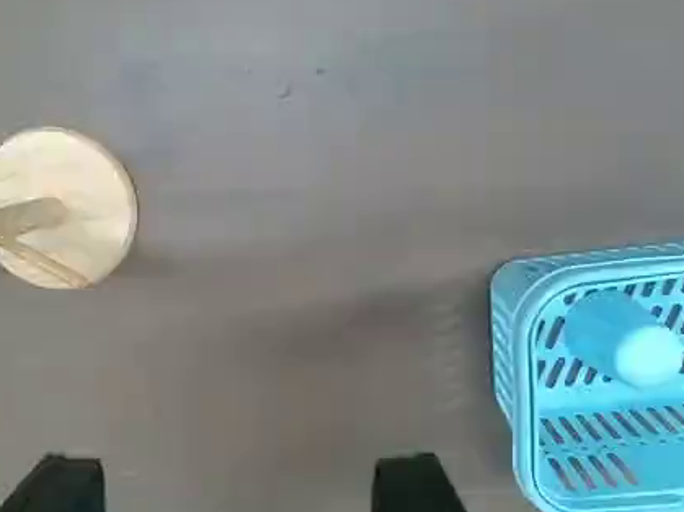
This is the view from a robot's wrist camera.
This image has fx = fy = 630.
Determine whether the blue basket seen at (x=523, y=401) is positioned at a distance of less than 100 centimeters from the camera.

Yes.

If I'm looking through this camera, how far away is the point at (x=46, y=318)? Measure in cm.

58.8 centimeters.

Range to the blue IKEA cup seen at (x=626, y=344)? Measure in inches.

21.2 inches.

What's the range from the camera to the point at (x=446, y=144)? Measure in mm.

581 millimeters.

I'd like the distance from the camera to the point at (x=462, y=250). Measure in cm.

60.1 centimeters.

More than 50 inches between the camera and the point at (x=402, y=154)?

No.

